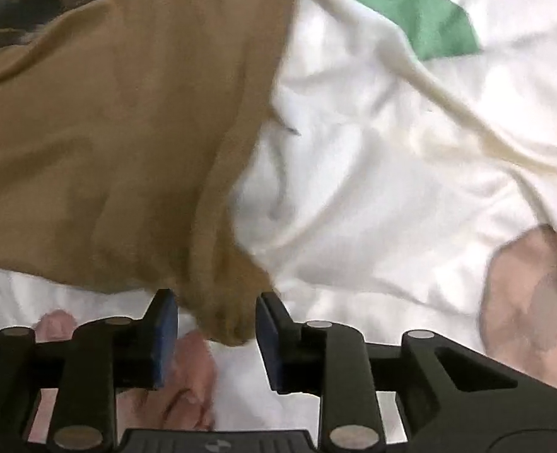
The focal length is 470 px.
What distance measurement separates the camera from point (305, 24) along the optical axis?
9.02 inches

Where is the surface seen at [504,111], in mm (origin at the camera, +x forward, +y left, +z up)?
(184, -100, 48)

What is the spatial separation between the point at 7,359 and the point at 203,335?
159mm

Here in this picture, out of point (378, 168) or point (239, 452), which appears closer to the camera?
point (239, 452)

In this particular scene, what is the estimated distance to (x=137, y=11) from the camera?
0.27 m

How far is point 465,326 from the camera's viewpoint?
183 mm

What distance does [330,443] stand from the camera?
60 millimetres

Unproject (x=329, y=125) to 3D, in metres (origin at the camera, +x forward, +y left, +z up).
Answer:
(0.212, -0.024, 0.046)

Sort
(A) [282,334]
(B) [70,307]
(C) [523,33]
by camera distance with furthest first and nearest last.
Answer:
1. (B) [70,307]
2. (C) [523,33]
3. (A) [282,334]

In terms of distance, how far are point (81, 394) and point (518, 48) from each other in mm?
212

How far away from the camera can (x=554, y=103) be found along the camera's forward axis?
17.5cm

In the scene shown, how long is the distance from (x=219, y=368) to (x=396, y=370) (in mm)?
151

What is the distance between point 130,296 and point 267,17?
0.17m

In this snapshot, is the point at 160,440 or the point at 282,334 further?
the point at 282,334

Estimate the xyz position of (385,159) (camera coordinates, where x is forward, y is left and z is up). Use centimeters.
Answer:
(20.1, -4.7, 2.9)

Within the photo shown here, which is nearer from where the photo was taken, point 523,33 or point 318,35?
point 523,33

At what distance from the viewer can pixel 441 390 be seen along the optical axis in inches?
2.80

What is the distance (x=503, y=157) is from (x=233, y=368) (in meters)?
0.16

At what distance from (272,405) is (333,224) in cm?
8.9

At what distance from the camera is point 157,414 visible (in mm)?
235

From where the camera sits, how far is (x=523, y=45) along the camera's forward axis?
0.18 metres

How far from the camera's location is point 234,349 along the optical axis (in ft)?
0.73

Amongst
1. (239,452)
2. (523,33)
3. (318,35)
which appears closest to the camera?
(239,452)
